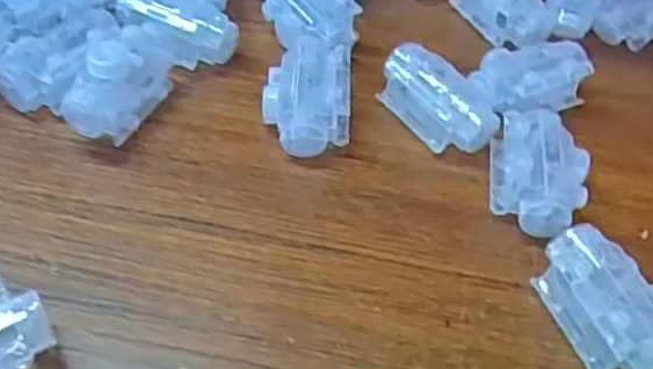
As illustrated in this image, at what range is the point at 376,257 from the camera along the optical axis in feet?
1.096

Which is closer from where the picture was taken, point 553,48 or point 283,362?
point 283,362

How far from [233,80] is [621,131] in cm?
22.4

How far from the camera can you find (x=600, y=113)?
0.419 m

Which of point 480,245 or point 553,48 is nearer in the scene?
point 480,245

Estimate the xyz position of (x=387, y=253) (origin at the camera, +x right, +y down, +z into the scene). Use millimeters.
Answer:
(29, 33, 336)

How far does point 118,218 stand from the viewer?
33.1cm

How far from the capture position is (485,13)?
1.476 feet

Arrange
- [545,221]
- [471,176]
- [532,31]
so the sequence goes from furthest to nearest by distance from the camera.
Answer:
[532,31]
[471,176]
[545,221]

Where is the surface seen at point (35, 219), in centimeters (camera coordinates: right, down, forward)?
(-13.4, 1.6, 32.7)

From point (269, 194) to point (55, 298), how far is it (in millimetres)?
111

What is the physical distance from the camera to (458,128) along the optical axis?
0.372 m

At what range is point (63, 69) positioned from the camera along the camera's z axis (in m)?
0.359

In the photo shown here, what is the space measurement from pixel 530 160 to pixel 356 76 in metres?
0.119

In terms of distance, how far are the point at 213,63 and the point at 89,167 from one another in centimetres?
9.9

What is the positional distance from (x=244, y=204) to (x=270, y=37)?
12.9 centimetres

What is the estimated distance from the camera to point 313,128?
1.177 ft

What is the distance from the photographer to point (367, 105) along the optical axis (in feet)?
1.305

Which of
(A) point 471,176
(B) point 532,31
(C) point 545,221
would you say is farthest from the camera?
(B) point 532,31

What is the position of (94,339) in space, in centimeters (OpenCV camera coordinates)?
(-9.6, 6.4, 29.5)

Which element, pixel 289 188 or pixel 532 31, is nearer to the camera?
pixel 289 188

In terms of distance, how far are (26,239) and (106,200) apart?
40 mm

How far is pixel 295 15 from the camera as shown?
1.368 ft
